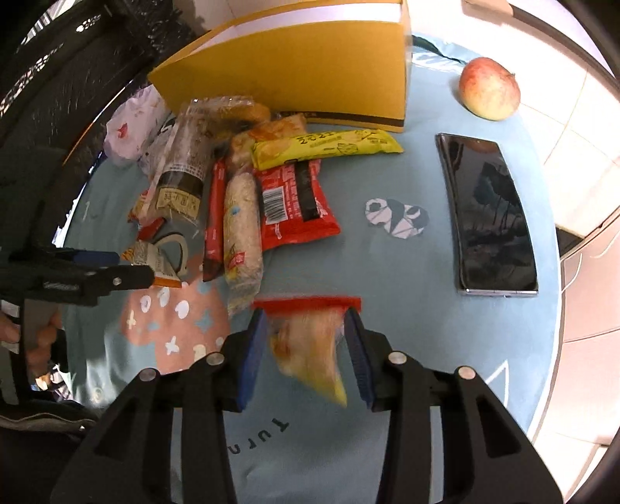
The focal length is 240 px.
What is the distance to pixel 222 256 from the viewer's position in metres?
0.179

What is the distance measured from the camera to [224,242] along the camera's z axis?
173 millimetres

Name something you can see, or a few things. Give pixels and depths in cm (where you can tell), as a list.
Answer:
- yellow box (294, 73): 17.7 cm
- red-topped snack bag (310, 341): 12.6 cm
- phone (488, 216): 14.6 cm
- light-blue cloth (387, 330)

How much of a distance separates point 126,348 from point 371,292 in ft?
0.823

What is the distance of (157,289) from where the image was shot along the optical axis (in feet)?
0.670

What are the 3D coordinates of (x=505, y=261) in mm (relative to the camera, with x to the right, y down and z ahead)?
(144, 6, 129)

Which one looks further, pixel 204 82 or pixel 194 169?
pixel 204 82

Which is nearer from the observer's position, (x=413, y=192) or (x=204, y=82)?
(x=413, y=192)

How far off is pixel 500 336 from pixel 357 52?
0.238 m

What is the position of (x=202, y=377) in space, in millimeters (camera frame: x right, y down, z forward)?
(-34, 40, 65)

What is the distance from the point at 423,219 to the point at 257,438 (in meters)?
0.208

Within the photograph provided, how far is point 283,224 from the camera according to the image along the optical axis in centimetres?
17.6

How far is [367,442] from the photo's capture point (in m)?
0.117

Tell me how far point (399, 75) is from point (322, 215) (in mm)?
138

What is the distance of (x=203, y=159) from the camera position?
0.643 ft

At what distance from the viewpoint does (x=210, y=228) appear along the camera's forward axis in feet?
0.601

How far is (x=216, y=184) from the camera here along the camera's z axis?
199 mm

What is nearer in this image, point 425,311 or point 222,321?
point 425,311
